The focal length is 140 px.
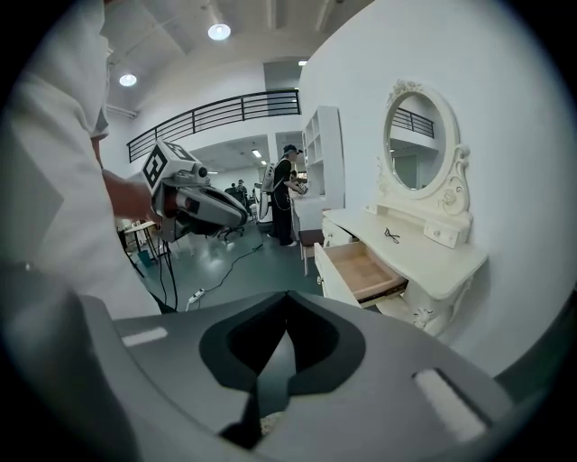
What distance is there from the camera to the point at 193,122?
3162 millimetres

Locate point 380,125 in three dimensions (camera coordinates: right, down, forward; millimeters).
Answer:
(704, -766, 770)

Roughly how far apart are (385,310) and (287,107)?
15.413ft

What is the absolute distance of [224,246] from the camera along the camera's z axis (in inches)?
105.72

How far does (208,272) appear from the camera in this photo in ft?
5.99

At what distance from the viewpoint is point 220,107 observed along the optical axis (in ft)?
10.12

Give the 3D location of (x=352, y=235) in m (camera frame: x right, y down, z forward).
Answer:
(0.376, 0.046, 0.754)

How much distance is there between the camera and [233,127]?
3.30 m

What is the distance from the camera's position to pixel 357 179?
4.505ft

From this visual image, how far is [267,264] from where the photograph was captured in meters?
1.93

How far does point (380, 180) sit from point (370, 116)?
22.87 inches

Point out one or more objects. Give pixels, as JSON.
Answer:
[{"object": "person", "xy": [283, 195]}]

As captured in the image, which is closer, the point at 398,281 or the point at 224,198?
the point at 224,198

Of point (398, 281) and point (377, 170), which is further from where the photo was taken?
point (377, 170)

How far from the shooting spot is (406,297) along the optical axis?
0.38 m

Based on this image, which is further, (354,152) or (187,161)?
(354,152)

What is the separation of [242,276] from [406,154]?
2078 millimetres

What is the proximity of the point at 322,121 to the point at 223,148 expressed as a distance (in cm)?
386.7
